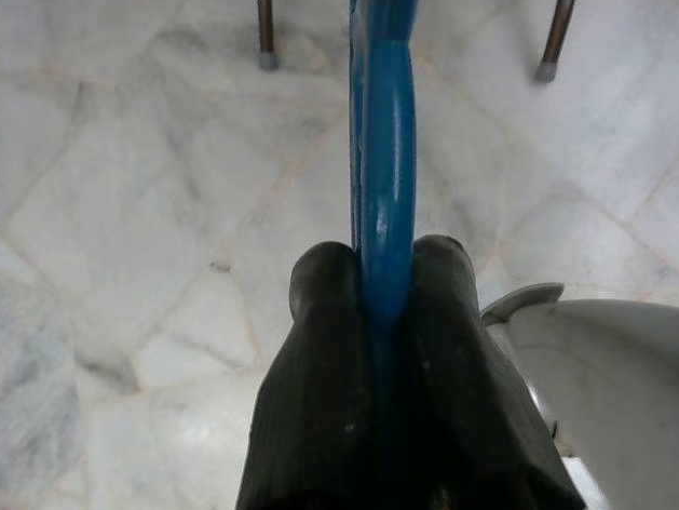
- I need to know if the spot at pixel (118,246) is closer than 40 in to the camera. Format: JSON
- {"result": true}
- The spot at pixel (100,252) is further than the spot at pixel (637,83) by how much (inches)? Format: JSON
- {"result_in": 3.9}
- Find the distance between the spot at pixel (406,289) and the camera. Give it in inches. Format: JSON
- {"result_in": 2.9}
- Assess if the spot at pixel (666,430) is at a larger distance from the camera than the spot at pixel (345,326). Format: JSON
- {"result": true}
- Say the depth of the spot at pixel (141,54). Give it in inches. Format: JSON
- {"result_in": 26.7}
